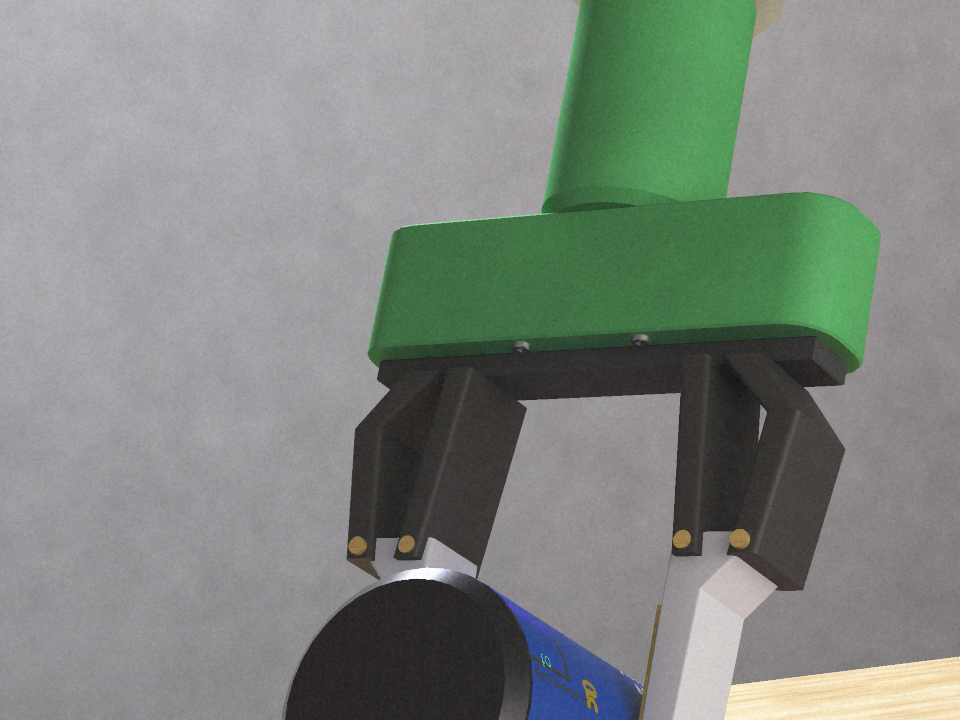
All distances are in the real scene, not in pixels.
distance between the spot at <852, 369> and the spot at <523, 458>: 2.63 m
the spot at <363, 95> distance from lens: 3.24 m
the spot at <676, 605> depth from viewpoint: 0.74 m
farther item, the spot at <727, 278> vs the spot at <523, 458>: The spot at <523, 458>
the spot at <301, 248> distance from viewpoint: 3.25 m
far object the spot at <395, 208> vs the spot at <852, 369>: The spot at <395, 208>
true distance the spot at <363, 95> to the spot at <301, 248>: 0.17 m
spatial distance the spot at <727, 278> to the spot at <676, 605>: 0.08 m
